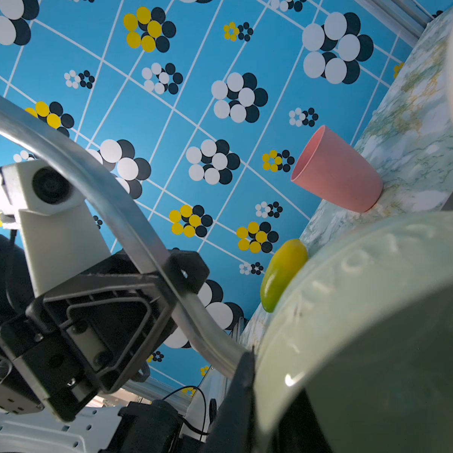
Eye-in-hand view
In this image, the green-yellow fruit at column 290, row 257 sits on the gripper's right.
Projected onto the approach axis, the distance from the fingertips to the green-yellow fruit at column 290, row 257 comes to 28.4 cm.
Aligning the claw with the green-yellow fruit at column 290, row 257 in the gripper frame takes 5.1 cm to the right and 14.5 cm down.
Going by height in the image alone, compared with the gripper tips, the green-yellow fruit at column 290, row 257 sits higher.
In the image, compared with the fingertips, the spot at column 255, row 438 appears lower.
